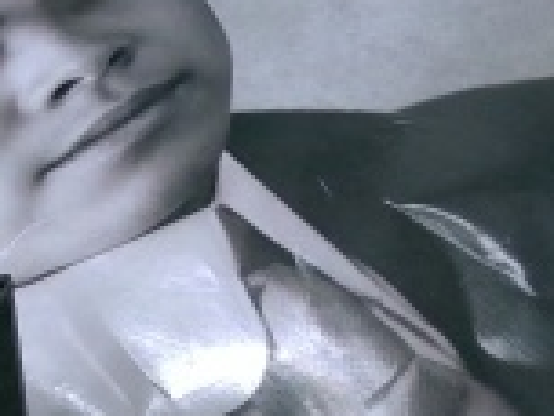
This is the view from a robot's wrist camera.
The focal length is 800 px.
nearer the camera? the spot at pixel (41, 406) or the spot at pixel (56, 180)
[1] the spot at pixel (41, 406)
[2] the spot at pixel (56, 180)
1
Depth-wise, which is further back, the spot at pixel (49, 355) or the spot at pixel (253, 56)?
[1] the spot at pixel (253, 56)
[2] the spot at pixel (49, 355)
1
how far away is the spot at pixel (49, 355) from the spot at pixel (56, 180)
[1] 2.3 centimetres
[2] 3.6 centimetres
2
